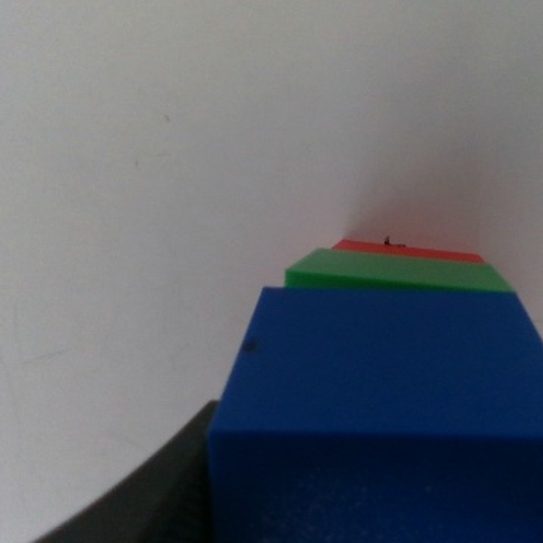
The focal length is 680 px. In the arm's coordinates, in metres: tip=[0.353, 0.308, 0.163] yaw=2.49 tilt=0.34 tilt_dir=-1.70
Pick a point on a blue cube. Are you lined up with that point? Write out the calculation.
Blue cube: pixel (395, 376)
Where the gripper would land: (389, 451)
Error right in the picture: about 0.001 m
Error up in the picture: about 0.013 m
Picture right, in the arm's axes = (cos(yaw), sin(yaw)) = (cos(2.49), sin(2.49)) = (-0.795, 0.606)
Picture up, in the arm's axes = (-sin(yaw), cos(yaw)) = (-0.606, -0.795)
Move = error right * picture right + error up * picture up = 0.001 * (-0.795, 0.606) + 0.013 * (-0.606, -0.795) = (-0.009, -0.010) m
Target = tip + move = (0.353, 0.308) + (-0.009, -0.010) = (0.344, 0.298) m
Length of the move = sqrt((-0.009)^2 + (-0.010)^2) = 0.013 m
Lined up (within 0.02 m)? 0.013 < 0.02, so yes
